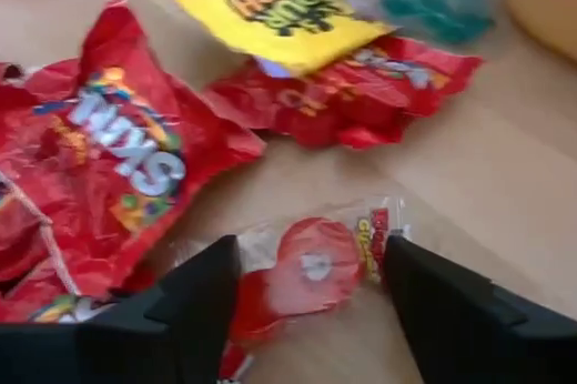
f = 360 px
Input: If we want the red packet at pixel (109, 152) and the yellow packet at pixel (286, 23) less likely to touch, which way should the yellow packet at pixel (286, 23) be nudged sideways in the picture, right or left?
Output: right
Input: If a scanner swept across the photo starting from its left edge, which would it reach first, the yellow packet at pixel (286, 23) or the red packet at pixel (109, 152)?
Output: the red packet
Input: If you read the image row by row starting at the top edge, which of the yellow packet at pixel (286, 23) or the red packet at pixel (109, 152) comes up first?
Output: the yellow packet
